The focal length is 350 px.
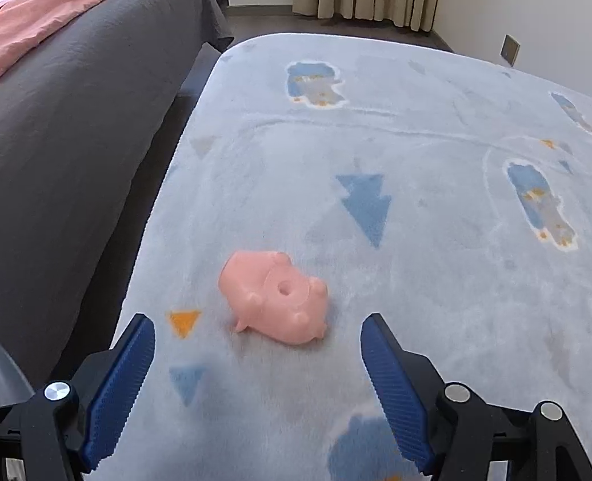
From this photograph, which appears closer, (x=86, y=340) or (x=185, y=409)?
(x=185, y=409)

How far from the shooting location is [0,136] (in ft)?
0.851

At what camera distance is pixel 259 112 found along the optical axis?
257 millimetres

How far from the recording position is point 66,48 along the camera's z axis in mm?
351

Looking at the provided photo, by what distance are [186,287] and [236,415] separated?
0.221ft

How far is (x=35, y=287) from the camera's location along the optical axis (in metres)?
0.318

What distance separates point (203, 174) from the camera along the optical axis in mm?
213

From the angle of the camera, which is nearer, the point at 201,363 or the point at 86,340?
the point at 201,363

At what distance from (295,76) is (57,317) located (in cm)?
39.1

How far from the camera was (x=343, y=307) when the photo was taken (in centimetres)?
16.5

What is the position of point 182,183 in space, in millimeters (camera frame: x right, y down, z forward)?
(-70, -36, 208)

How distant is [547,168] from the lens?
0.244 metres

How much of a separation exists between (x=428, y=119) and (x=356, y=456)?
9.77 inches

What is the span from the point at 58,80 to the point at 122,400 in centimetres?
43.4

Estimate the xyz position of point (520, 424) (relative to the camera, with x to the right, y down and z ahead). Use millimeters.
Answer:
(60, 47, 68)

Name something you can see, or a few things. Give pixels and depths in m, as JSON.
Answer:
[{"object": "patterned light-blue rug", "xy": [427, 170], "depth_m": 0.227}, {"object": "grey bed", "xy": [16, 170], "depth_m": 0.281}, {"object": "pink toy pig", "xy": [276, 296], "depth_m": 0.138}]

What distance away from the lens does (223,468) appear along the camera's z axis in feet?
0.386

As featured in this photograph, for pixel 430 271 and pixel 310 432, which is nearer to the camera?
pixel 310 432
